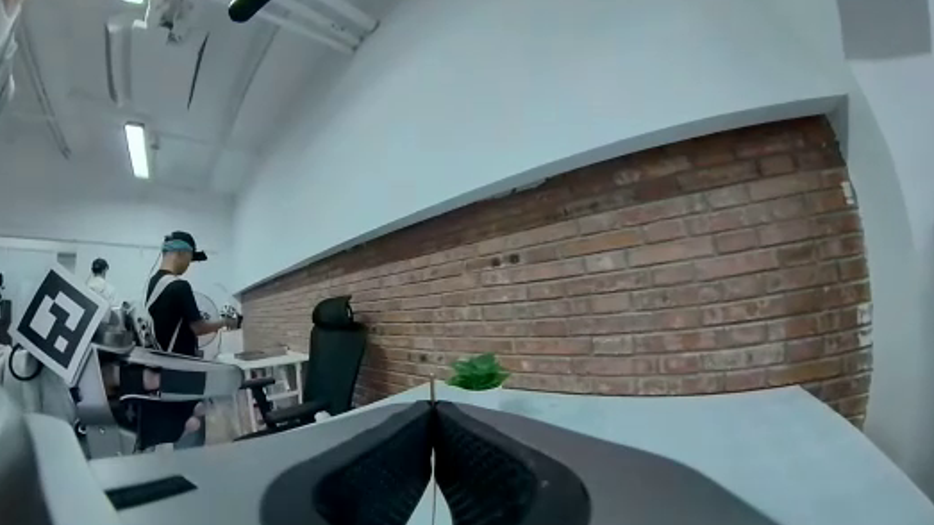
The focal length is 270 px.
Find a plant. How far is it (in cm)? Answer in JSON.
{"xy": [483, 372], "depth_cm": 64.6}
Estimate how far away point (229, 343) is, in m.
3.385
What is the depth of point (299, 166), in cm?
187.3
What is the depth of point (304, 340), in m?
1.932
